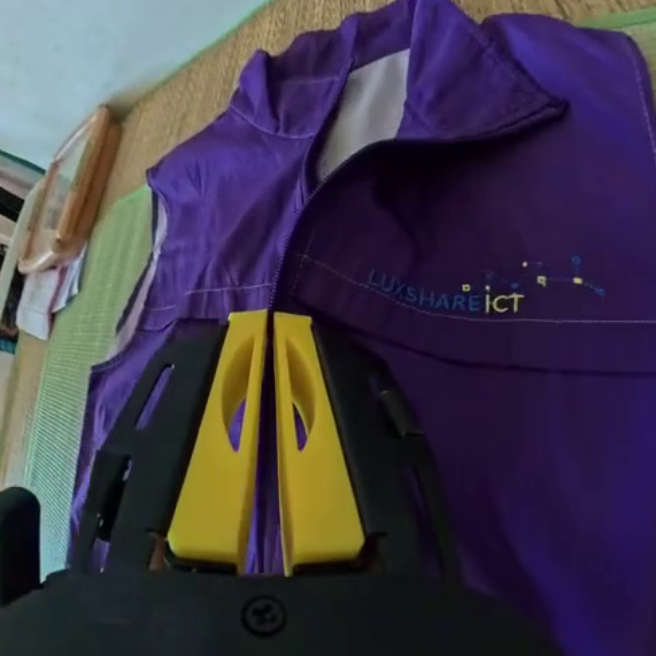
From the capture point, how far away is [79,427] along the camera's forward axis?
45.2 centimetres

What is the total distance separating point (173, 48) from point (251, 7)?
0.562ft

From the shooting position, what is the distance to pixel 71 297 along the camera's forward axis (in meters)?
0.575

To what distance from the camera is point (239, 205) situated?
0.334m

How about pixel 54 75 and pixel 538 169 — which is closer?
pixel 538 169

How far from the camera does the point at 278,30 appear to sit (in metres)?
0.391

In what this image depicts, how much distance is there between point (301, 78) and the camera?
1.085 feet

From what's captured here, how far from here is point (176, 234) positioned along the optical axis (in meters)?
0.399

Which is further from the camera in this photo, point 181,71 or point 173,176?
point 181,71

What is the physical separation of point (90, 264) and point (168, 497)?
2.113 ft

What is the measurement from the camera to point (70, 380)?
19.89 inches

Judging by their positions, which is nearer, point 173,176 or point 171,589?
point 171,589

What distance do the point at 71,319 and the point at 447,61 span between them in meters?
0.655

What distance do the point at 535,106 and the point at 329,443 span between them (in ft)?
0.771

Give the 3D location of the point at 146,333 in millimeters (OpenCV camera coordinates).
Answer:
(-195, 6, 374)

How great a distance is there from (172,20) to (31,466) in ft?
2.777

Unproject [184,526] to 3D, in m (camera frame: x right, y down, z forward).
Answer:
(-0.025, 0.036, 0.059)

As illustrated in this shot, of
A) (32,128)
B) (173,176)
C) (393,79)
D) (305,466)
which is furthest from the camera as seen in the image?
(32,128)

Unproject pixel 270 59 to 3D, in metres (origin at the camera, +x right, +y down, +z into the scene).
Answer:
(-0.054, -0.299, 0.353)

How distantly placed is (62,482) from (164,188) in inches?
18.31

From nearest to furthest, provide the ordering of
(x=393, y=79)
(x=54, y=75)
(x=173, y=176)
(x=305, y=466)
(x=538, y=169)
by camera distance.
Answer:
(x=305, y=466) → (x=538, y=169) → (x=393, y=79) → (x=173, y=176) → (x=54, y=75)

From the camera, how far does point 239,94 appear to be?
1.197ft

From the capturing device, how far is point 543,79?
192mm
